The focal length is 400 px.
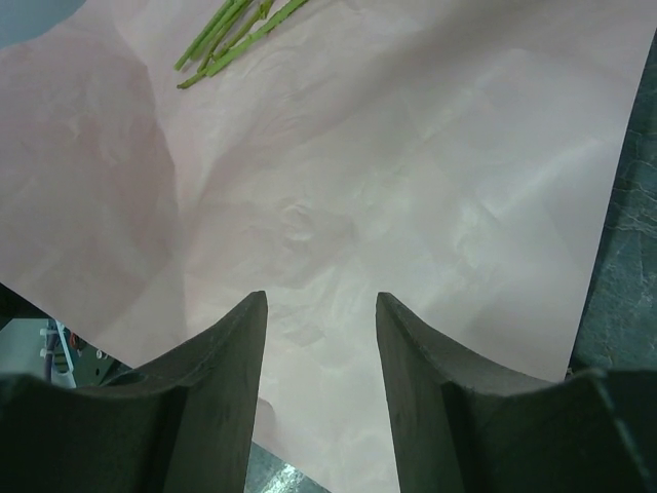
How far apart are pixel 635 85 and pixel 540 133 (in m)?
0.037

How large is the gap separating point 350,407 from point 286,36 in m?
0.255

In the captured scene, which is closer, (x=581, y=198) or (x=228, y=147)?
(x=581, y=198)

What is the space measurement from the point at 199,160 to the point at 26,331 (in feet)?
1.112

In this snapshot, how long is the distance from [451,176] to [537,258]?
5.7 centimetres

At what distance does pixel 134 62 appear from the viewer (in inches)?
17.02

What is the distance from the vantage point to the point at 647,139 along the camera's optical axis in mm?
157

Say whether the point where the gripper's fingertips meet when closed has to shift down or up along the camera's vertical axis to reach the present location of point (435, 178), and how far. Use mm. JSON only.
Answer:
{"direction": "up", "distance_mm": 56}

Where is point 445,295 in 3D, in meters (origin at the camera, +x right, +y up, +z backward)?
(0.057, -0.023, -0.194)

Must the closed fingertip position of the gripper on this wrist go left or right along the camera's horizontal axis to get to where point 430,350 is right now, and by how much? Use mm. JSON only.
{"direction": "right", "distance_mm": 26}

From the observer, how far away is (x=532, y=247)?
17.5cm

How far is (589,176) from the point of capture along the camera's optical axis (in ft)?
0.542

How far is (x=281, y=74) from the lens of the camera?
0.287 metres

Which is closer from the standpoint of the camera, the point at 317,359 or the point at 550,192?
the point at 550,192

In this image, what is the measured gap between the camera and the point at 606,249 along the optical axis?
0.160 metres

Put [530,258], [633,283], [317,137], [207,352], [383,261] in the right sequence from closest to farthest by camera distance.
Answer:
[207,352]
[633,283]
[530,258]
[383,261]
[317,137]

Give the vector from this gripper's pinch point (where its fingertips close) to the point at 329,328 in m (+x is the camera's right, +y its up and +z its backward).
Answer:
(0.003, -0.025, -0.081)

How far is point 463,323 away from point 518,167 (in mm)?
76

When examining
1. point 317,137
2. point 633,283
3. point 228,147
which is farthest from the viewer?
point 228,147

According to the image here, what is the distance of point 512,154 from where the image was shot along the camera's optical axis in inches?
7.27

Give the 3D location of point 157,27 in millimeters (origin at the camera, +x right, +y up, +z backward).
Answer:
(-176, 230, -414)

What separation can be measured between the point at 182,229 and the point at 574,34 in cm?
28.8

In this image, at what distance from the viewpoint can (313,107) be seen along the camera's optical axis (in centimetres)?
26.3

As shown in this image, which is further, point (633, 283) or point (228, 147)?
point (228, 147)

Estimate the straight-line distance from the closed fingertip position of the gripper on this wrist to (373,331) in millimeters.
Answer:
74

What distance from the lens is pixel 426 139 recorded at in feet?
0.694

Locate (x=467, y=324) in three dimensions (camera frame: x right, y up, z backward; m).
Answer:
(0.065, -0.035, -0.186)
